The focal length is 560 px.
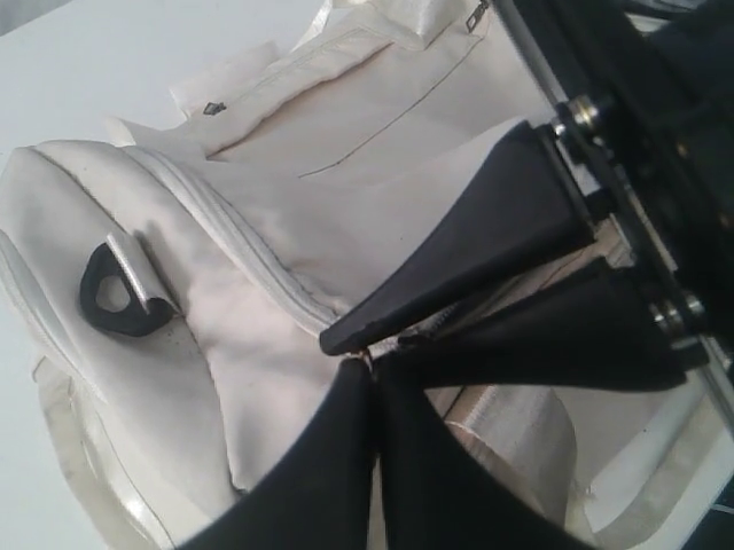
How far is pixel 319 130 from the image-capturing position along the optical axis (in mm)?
434

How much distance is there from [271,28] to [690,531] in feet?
1.828

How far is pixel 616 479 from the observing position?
1.109ft

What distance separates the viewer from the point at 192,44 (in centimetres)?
58.7

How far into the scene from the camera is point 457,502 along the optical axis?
0.068 meters

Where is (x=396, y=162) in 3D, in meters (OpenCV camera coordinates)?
(0.022, -0.062, 0.401)

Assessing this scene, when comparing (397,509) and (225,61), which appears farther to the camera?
(225,61)

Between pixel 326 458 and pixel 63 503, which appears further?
pixel 63 503

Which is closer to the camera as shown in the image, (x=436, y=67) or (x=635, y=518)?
(x=635, y=518)

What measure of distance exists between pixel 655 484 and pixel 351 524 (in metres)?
0.348

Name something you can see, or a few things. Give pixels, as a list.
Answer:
- zip [228, 235]

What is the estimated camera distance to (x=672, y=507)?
1.099 feet

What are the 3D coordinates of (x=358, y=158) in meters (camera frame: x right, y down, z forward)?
(-0.005, -0.065, 0.406)

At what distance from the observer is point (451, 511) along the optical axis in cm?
6.6

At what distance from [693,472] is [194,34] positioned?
1.899 ft

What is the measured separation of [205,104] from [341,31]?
5.50 inches

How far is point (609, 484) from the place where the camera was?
0.337m

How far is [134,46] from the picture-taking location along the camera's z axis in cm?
59.0
